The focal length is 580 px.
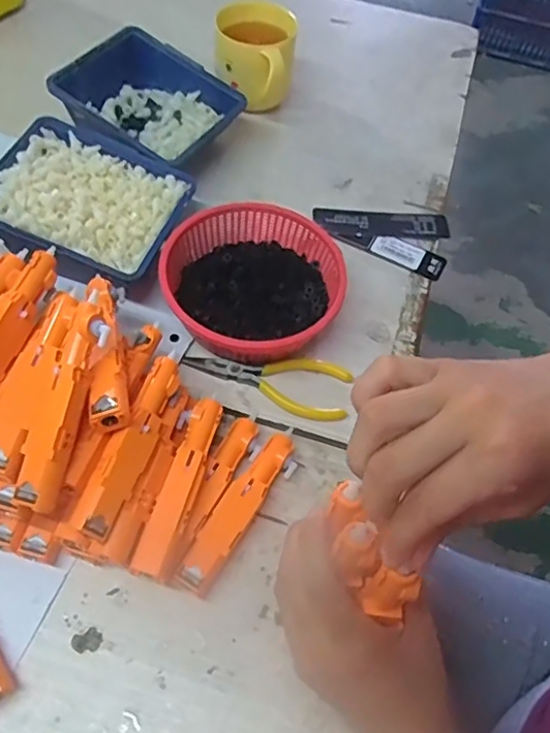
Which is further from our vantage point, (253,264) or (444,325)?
(444,325)

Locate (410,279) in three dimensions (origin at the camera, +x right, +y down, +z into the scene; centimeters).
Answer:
(11.7, -7.5, 50.6)

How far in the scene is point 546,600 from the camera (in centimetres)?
49.9

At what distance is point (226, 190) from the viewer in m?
0.55

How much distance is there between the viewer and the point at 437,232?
540mm

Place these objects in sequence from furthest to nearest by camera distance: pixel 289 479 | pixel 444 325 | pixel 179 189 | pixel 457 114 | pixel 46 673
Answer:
pixel 444 325 > pixel 457 114 > pixel 179 189 > pixel 289 479 > pixel 46 673

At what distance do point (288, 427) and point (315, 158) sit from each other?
0.990 feet

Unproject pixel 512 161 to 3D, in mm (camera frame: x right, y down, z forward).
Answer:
(679, -587, 1708)

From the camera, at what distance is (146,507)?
352mm

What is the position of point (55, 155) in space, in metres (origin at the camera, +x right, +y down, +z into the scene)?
(-0.175, -0.168, 0.462)

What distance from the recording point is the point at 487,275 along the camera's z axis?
146.2 centimetres

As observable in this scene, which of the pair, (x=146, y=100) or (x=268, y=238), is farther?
(x=146, y=100)

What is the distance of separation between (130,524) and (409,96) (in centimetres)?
55.0

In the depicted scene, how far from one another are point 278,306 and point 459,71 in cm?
42.5

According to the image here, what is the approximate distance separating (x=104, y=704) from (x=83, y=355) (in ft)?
0.66

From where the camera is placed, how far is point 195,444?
14.79 inches

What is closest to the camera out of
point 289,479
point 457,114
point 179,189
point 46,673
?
point 46,673

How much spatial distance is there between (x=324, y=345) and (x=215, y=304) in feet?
0.30

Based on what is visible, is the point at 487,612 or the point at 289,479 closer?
the point at 289,479

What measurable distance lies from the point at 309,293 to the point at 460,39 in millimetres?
462

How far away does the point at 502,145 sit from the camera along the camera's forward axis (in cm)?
172.4

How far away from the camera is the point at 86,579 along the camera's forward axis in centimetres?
35.9

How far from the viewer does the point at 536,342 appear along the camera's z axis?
1.39 meters
